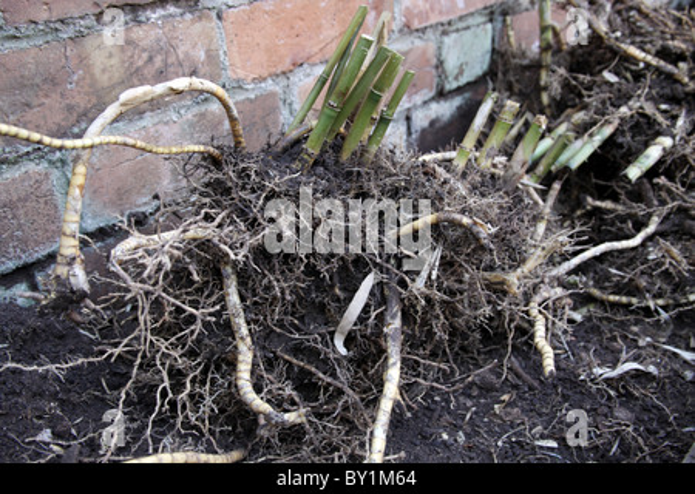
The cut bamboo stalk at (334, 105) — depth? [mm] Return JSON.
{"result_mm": 855}
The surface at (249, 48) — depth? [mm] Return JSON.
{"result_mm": 993}
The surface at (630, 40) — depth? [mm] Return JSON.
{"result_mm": 1196}
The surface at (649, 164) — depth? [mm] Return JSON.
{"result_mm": 1087}
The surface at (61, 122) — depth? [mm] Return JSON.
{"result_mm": 864}
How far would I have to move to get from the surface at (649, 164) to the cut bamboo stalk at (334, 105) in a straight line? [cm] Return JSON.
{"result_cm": 41.6}
